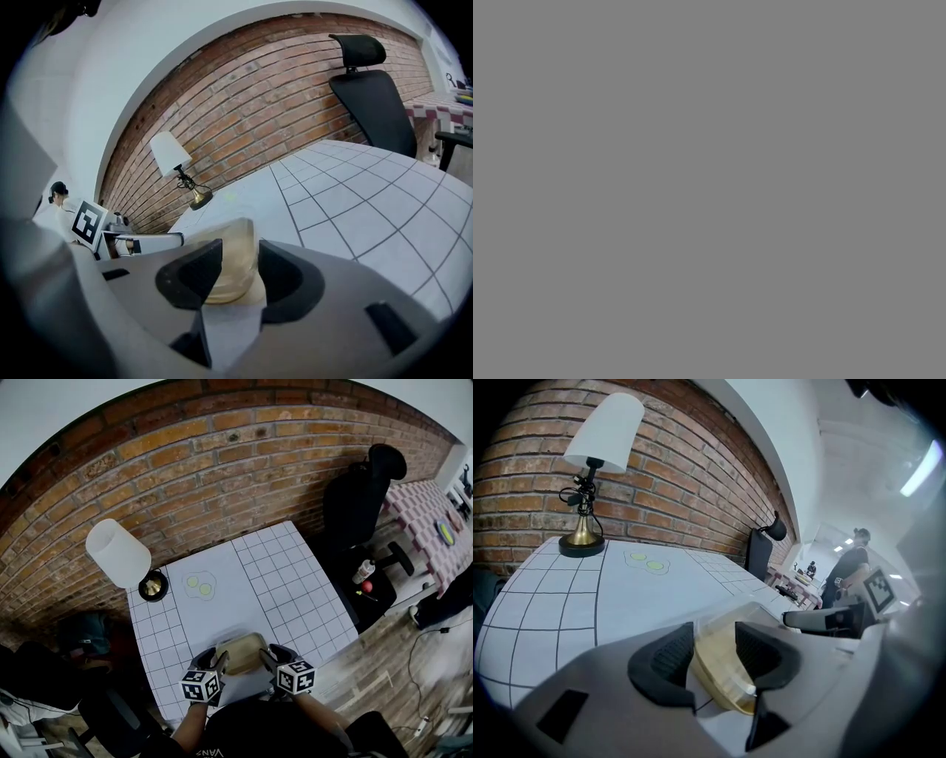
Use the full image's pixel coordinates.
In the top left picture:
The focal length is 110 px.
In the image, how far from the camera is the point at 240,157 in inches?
21.65

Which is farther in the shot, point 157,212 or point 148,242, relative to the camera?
point 157,212

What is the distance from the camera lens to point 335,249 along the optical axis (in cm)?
9.9

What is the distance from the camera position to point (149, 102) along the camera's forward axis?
1.517 feet

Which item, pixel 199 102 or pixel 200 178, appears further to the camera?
pixel 200 178

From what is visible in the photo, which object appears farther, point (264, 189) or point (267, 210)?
point (264, 189)

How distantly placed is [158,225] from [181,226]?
742mm

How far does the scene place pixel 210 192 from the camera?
22.17 inches

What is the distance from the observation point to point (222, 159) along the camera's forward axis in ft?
1.853

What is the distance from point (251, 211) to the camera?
27.5 centimetres

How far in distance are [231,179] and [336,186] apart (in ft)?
1.598

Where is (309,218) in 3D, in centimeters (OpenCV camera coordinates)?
(11.5, 5.1, 16.1)

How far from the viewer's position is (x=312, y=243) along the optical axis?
0.125m

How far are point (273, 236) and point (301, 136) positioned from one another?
1.632 ft

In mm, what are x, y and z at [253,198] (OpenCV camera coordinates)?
(42, 34, 324)

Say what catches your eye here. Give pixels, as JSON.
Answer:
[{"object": "container", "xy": [229, 259]}]

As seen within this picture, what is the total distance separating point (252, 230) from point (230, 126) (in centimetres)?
47.9

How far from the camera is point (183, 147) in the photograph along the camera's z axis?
0.563 m
